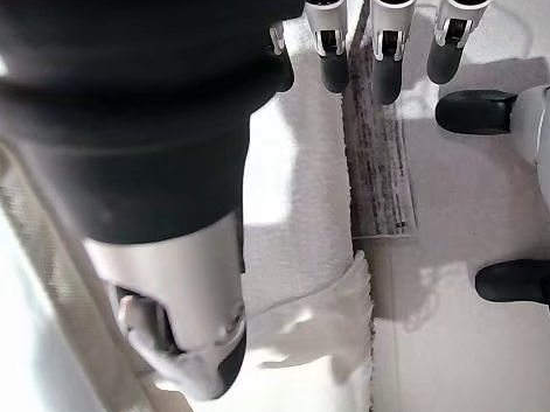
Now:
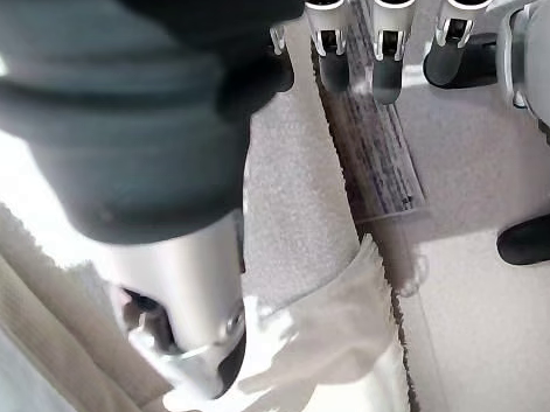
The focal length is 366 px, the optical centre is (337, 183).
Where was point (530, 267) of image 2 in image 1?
[501, 305]
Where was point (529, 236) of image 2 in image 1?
[505, 276]
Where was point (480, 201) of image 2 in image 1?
[465, 237]
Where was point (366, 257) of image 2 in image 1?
[357, 272]
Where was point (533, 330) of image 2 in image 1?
[493, 365]
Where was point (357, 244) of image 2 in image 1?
[351, 258]
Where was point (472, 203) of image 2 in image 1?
[458, 238]
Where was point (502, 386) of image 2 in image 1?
out of view
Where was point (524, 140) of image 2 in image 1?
[514, 189]
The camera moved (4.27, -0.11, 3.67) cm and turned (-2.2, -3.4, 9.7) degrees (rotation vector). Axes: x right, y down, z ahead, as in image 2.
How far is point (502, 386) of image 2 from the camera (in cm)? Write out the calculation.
In image 1: out of view, so can't triangulate
Depth by eye ≈ 71.2 cm
